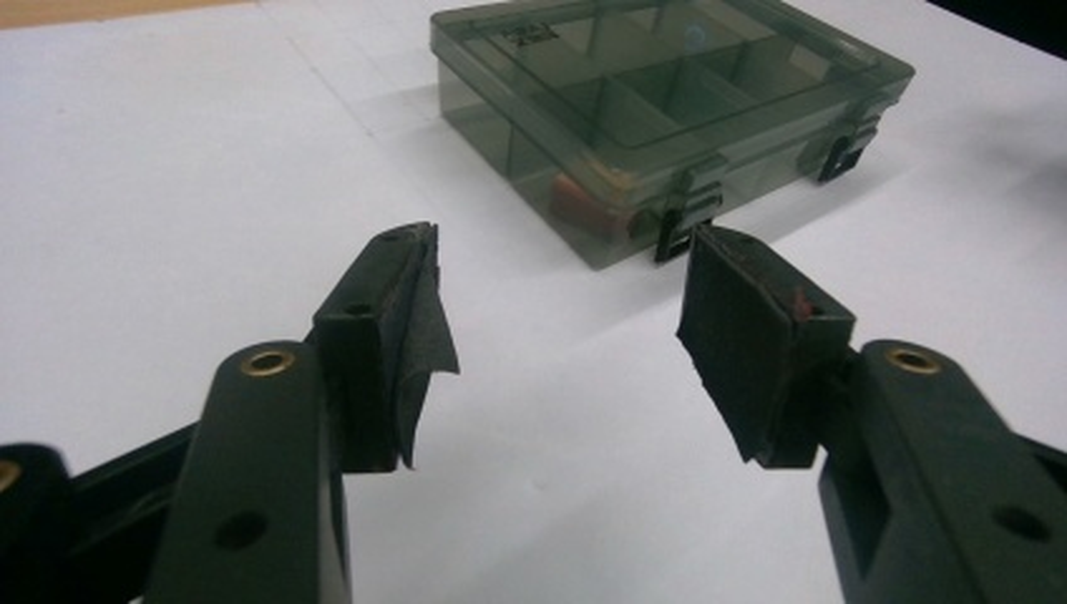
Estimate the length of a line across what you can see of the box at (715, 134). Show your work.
Actual size ≈ 19.7 cm
Edge pixels: (464, 134), (874, 134)
Apparent size = 874 - 464 = 410 px
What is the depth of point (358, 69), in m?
0.292
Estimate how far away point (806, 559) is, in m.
0.155
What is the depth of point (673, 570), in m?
0.148
